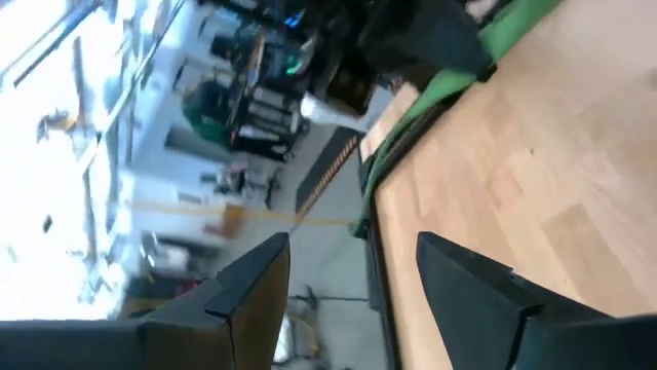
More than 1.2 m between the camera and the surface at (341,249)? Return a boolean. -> True
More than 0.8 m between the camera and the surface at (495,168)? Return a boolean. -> False
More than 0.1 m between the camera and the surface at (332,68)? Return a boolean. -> True
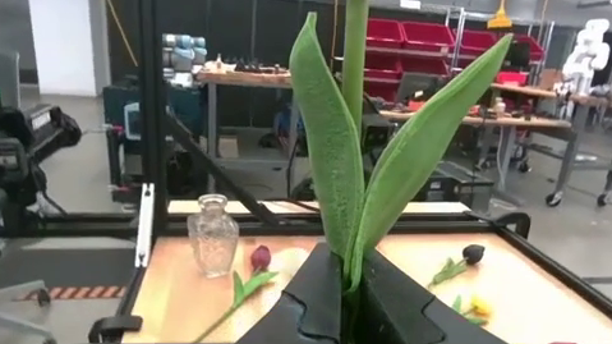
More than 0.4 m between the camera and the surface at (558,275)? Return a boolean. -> True
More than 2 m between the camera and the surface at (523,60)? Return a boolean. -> True
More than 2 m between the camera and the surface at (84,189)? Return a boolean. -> True
